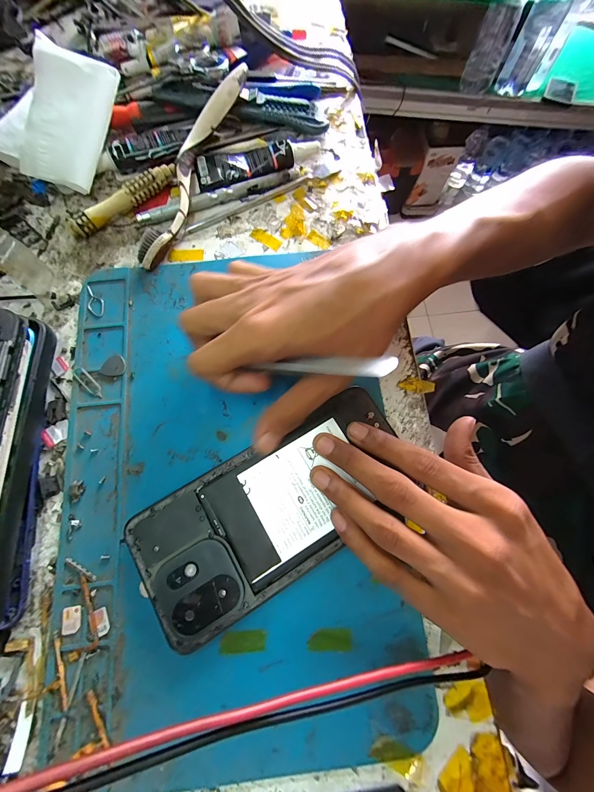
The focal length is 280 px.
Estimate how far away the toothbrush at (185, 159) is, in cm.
21.2
